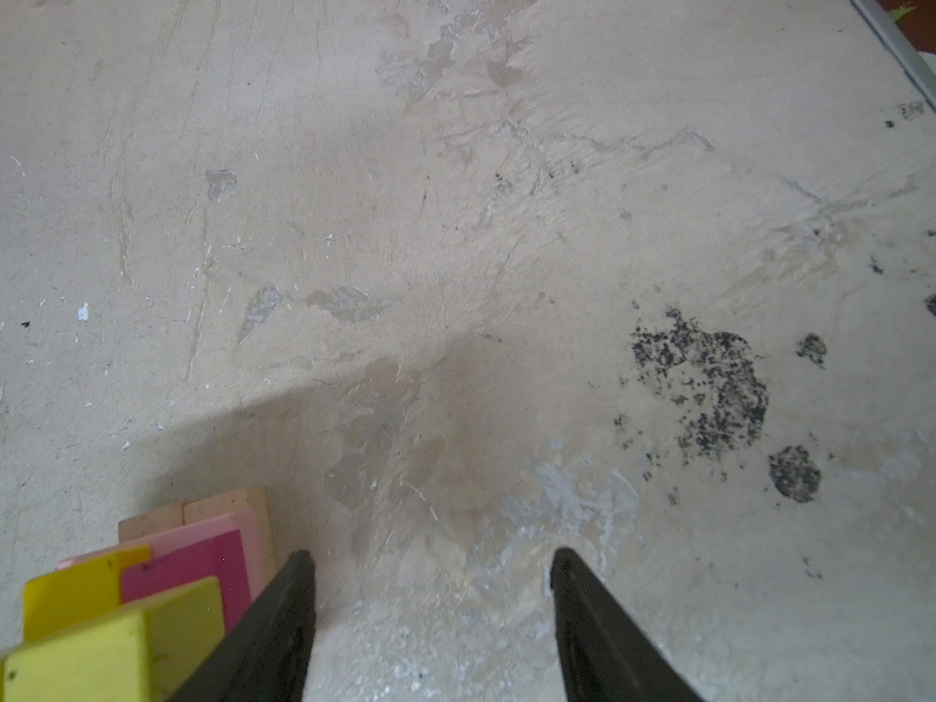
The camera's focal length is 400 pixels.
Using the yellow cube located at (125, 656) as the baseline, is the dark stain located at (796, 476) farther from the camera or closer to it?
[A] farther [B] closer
A

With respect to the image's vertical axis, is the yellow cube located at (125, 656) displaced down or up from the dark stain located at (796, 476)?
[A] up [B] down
B

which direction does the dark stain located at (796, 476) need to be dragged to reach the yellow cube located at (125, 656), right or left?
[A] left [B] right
A

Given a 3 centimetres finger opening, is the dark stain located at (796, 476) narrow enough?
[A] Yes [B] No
A

